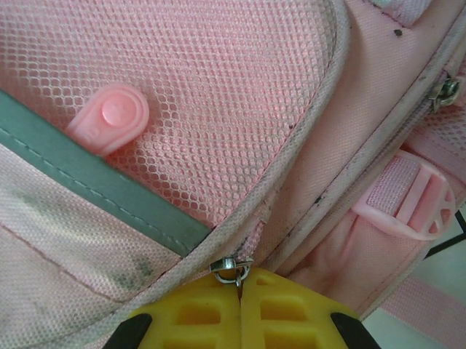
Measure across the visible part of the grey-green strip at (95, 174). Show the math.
Physical size ≈ 1.1 cm
Edge pixels: (81, 196), (104, 162)
Size in the image = sqrt((104 - 81)^2 + (196 - 162)^2) = 41 px
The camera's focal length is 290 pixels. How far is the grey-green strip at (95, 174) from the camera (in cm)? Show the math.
Depth = focal length * physical size / size in the image = 290 * 1.1 / 41 = 7.8 cm
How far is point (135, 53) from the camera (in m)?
0.09
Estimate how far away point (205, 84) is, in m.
0.09
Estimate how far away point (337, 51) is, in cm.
9.0
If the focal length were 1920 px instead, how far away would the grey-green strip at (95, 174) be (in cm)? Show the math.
Depth = focal length * physical size / size in the image = 1920 * 1.1 / 41 = 51.5 cm
